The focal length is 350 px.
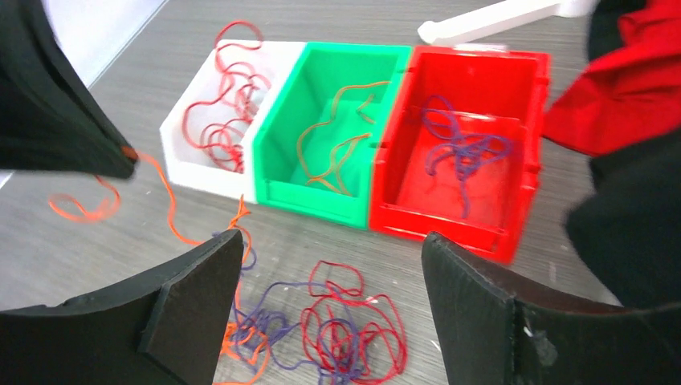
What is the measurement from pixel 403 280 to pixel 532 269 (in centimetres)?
10.8

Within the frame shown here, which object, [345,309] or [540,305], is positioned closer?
[540,305]

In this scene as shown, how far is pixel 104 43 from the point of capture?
2.263 ft

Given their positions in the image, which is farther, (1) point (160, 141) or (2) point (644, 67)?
(1) point (160, 141)

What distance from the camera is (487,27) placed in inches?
16.53

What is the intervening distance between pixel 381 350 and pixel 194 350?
219 mm

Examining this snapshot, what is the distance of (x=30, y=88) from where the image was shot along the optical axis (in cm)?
15.6

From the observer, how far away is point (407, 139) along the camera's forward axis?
1.125ft

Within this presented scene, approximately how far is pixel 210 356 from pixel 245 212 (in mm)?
281

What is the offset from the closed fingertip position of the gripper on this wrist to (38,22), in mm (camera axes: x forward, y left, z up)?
(6, 131, 97)

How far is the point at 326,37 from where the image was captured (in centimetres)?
50.7

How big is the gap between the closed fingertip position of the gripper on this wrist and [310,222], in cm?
21.6

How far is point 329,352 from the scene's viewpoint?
0.972ft

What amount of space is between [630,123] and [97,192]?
609 millimetres

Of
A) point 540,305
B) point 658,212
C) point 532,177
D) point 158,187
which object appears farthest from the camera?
point 158,187

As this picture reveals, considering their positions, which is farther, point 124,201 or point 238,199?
point 124,201

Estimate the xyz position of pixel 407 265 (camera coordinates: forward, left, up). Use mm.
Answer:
(318, -65, -63)

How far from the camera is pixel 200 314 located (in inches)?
4.15

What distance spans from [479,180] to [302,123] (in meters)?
0.20

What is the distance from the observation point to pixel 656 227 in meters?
0.12

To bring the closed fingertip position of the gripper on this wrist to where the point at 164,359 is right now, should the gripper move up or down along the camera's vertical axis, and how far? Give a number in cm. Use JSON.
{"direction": "down", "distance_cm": 2.2}

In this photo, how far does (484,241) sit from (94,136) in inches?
10.86

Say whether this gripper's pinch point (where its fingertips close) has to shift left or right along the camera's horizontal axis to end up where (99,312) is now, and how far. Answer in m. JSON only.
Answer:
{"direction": "left", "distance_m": 0.040}

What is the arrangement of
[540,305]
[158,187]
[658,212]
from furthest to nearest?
[158,187] > [658,212] > [540,305]

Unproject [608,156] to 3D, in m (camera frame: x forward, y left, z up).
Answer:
(0.306, -0.242, 0.036)

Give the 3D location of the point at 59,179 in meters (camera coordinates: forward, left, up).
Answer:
(0.498, 0.401, 0.026)

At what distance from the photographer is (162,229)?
1.335ft
